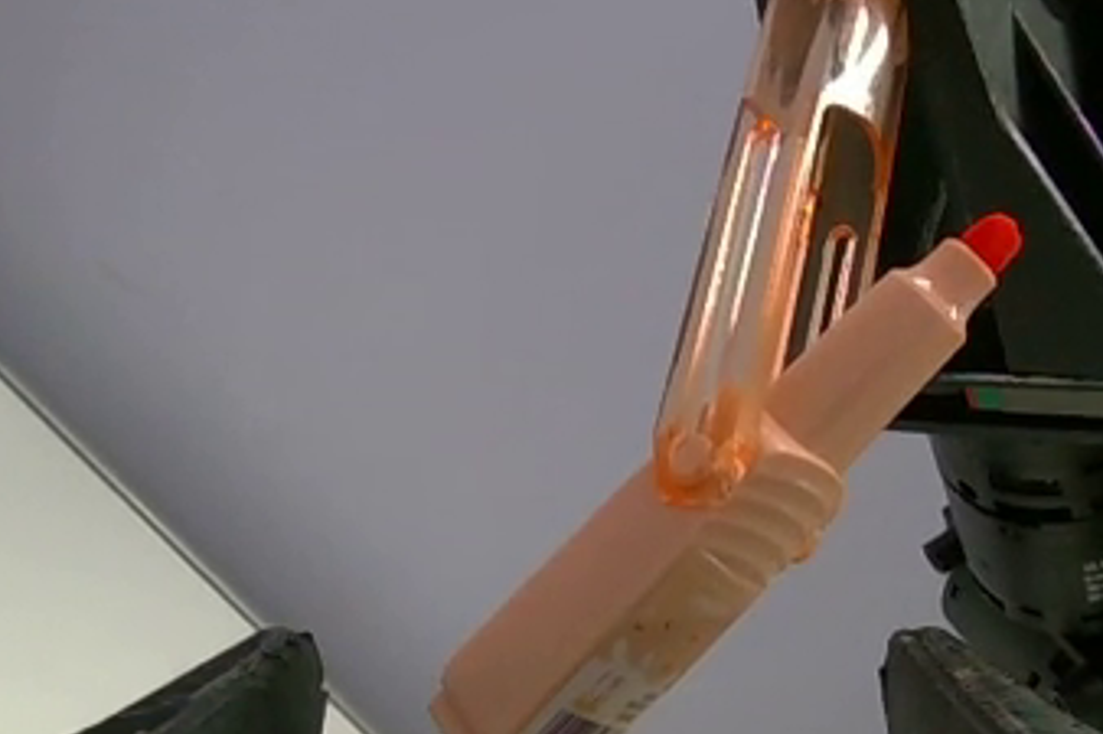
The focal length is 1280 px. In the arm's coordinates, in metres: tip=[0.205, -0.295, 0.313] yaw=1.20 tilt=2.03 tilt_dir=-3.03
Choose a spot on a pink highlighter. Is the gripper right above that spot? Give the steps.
Pink highlighter: pixel (804, 363)
Spot straight below the gripper: below the image
Error right in the image ≈ -0.009 m
Error up in the image ≈ -0.023 m (measured parallel to the ground, though from here the point appears above the landing spot)
Image right, in the arm's axes = (cos(yaw), sin(yaw)) = (cos(1.20), sin(1.20)) = (0.362, 0.932)
Image up, in the arm's axes = (-sin(yaw), cos(yaw)) = (-0.932, 0.362)
Move = error right * image right + error up * image up = -0.009 * (0.362, 0.932) + (-0.023) * (-0.932, 0.362) = (0.018, -0.017) m
Target = tip + move = (0.205, -0.295) + (0.018, -0.017) = (0.223, -0.312) m
Distance to move = sqrt(0.018^2 + (-0.017)^2) = 0.025 m
Lined up (within 0.02 m)? 0.025 >= 0.02, so no
